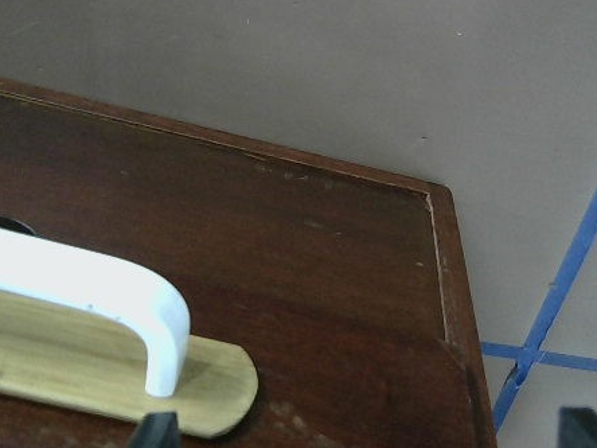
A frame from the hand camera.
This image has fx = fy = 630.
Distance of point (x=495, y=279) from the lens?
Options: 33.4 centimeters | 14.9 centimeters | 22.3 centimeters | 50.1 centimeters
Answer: 33.4 centimeters
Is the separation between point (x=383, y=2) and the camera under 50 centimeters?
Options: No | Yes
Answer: Yes
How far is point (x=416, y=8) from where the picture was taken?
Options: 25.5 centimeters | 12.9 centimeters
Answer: 25.5 centimeters
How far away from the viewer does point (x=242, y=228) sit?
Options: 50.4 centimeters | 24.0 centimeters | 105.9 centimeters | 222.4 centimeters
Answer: 24.0 centimeters
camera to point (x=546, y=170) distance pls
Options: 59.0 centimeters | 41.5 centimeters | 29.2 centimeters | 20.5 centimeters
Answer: 29.2 centimeters
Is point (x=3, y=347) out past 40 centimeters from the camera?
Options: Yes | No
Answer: No
